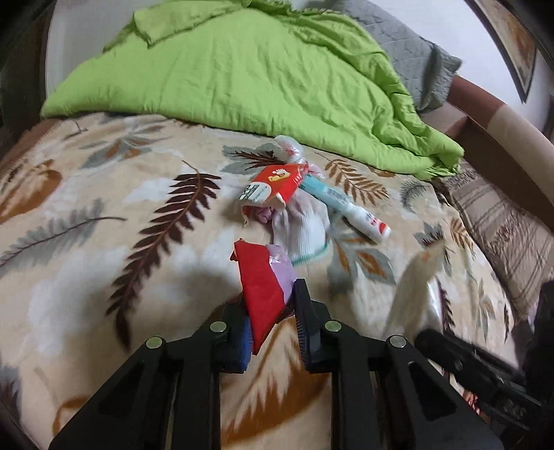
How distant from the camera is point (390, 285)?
0.235 m

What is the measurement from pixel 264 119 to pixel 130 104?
287 mm

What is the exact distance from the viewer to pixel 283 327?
0.555 feet

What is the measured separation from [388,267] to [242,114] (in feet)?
1.214

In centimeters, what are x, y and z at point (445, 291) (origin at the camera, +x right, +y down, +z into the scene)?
(27.5, 9.9, 25.4)

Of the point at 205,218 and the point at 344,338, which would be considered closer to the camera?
the point at 344,338

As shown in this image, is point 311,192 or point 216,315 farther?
point 311,192

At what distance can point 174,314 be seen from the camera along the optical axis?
14.7 cm

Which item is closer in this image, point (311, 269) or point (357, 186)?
point (311, 269)

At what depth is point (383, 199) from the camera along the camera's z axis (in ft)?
1.118

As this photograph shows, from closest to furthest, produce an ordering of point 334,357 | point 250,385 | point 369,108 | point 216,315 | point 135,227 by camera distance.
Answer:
point 334,357 < point 250,385 < point 216,315 < point 135,227 < point 369,108

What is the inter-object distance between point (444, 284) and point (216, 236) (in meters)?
0.355

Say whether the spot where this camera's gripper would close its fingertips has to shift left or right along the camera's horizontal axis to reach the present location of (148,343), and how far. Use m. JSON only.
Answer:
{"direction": "left", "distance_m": 0.049}

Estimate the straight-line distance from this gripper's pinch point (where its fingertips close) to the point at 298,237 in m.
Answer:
0.080

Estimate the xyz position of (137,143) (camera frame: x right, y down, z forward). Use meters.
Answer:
(-0.226, -0.142, 0.273)

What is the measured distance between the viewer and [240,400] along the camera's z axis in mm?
116

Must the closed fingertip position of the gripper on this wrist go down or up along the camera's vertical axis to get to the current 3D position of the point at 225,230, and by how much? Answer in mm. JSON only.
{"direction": "up", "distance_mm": 35}

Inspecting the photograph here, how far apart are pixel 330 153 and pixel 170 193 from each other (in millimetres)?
348

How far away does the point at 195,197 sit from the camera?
0.240 meters

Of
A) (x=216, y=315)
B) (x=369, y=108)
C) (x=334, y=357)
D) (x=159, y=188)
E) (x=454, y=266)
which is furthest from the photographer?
(x=369, y=108)

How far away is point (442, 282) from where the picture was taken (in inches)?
10.51

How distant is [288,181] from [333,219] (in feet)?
0.374

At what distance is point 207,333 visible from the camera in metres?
0.074

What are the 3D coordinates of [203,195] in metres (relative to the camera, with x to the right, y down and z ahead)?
(-0.088, -0.043, 0.247)

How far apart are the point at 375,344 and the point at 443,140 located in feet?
2.279

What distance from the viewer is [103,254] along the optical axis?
150 mm

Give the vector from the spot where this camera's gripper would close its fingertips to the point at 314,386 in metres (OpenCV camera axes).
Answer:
(0.032, 0.091, 0.005)
